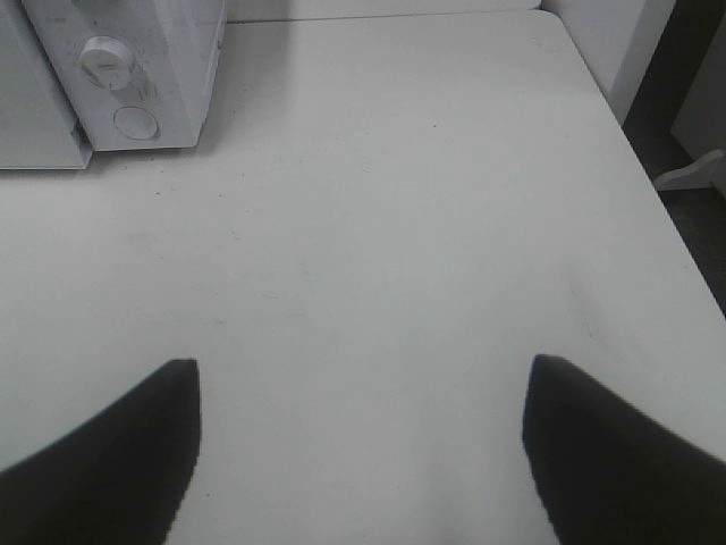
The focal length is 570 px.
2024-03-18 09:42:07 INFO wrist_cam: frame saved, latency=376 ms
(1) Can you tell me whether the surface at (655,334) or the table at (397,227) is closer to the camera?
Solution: The surface at (655,334) is nearer the lens.
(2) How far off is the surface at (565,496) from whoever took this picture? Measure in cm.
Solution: Estimated at 10.3cm.
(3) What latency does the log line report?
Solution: The log line reports a latency of 376 ms.
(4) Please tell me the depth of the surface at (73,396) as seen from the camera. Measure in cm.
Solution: I'd estimate 38.0cm.
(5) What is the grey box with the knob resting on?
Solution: The grey box is on the white tabletop.
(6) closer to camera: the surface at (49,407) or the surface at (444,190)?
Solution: The surface at (49,407) is closer to the camera.
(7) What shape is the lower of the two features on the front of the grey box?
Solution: Round, like a circle
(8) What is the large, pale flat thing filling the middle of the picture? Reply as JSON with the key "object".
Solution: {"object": "tabletop"}
